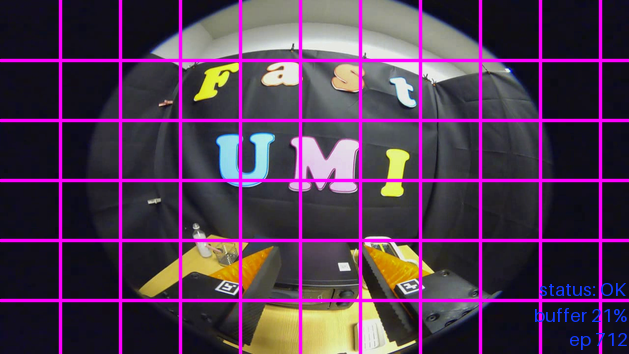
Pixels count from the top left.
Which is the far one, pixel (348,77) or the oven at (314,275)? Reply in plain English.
The farther one is pixel (348,77).

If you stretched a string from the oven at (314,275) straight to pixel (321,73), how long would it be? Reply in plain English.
Just about 105.4 centimetres.

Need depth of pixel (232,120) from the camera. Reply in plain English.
Maybe 71.6 centimetres.

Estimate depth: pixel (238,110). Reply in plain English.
The depth is 70.9 centimetres.

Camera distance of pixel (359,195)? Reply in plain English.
Somewhere near 84.3 centimetres.

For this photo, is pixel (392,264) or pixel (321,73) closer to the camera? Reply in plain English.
The nearer one is pixel (392,264).

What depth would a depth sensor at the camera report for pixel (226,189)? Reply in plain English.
Somewhere near 77.8 centimetres.

